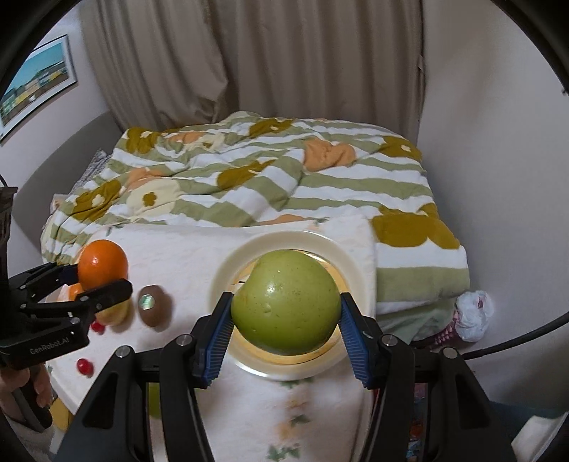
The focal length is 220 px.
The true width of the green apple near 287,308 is 0.05 m.
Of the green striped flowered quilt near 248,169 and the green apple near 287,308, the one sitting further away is the green striped flowered quilt.
